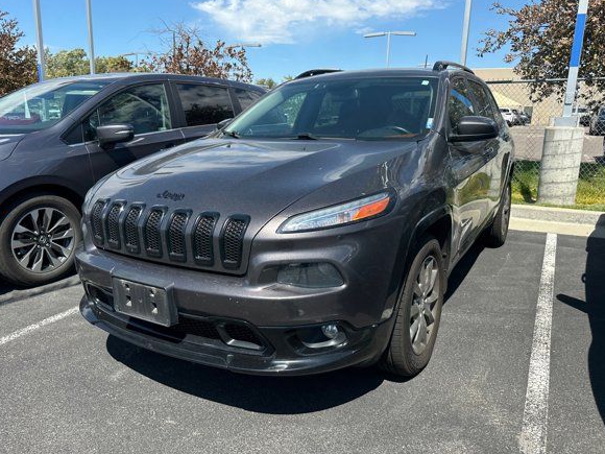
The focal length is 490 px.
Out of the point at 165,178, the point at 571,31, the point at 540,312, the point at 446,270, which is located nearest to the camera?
the point at 165,178

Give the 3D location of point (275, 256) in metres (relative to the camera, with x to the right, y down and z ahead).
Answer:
(-0.11, 0.12, 2.11)

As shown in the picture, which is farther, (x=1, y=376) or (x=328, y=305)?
(x=1, y=376)

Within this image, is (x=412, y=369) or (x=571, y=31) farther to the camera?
(x=571, y=31)

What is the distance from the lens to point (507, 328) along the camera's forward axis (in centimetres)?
350

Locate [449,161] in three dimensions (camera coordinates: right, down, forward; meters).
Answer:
(0.90, -0.40, 3.04)

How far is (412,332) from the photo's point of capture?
2.72 meters

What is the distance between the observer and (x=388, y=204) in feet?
7.62

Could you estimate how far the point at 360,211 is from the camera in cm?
223

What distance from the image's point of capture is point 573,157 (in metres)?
6.99

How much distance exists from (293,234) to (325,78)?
2.23 m

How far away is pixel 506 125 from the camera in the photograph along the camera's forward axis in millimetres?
5447

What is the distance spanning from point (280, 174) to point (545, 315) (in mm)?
2467

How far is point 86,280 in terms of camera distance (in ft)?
8.76

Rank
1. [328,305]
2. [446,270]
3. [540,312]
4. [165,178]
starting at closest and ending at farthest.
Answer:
[328,305] < [165,178] < [446,270] < [540,312]

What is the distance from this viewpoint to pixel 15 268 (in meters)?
3.92

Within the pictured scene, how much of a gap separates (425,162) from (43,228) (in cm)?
317

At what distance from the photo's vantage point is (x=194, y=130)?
17.6ft

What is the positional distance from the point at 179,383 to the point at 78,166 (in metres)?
2.37

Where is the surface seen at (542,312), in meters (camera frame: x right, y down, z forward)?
(1.82, 0.65, 3.79)

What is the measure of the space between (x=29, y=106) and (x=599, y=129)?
13.4 m

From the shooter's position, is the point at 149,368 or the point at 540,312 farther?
the point at 540,312

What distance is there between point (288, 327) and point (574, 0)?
9.44m
